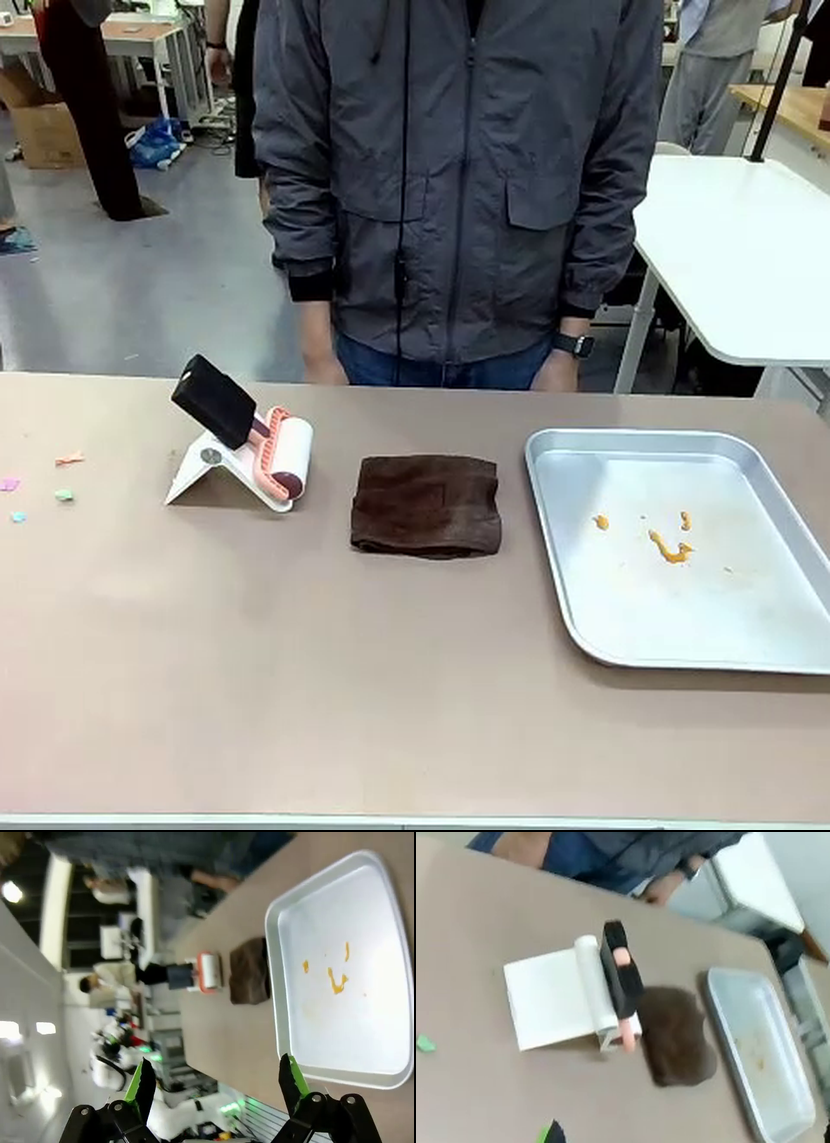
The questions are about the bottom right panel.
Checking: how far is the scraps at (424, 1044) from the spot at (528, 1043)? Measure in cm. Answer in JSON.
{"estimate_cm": 12.3}
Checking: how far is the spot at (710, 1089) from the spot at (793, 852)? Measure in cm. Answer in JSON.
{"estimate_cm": 269.8}
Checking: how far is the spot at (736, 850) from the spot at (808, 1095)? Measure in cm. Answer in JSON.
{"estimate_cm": 81.9}
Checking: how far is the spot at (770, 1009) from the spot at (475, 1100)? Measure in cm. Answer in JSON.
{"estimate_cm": 78.7}
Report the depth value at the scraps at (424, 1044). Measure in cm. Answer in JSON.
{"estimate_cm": 42.0}
